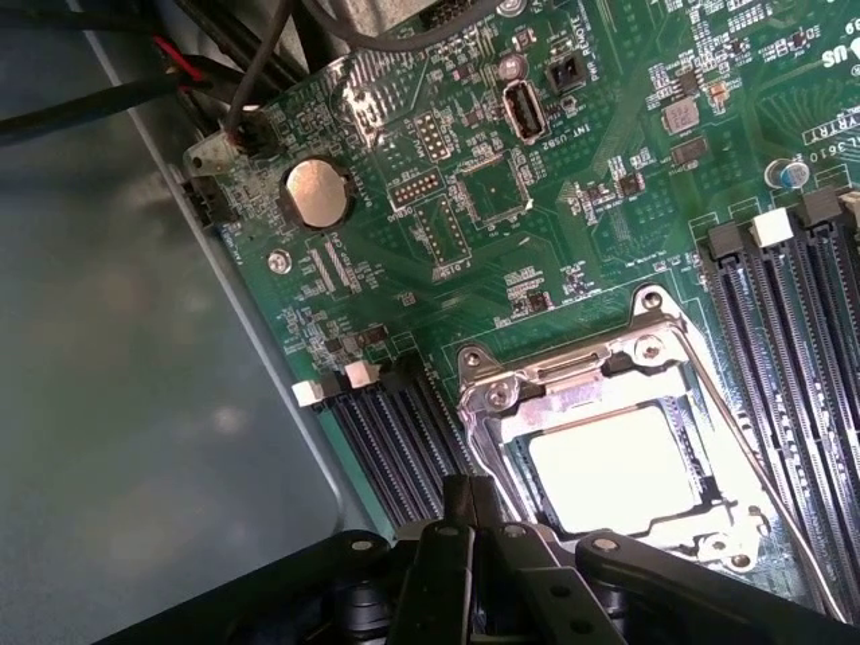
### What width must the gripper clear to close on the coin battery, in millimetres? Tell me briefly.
Close to 23 millimeters.

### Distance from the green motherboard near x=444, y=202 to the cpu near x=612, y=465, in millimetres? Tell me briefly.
95 millimeters or so.

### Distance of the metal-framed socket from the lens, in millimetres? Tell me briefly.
170 millimeters.

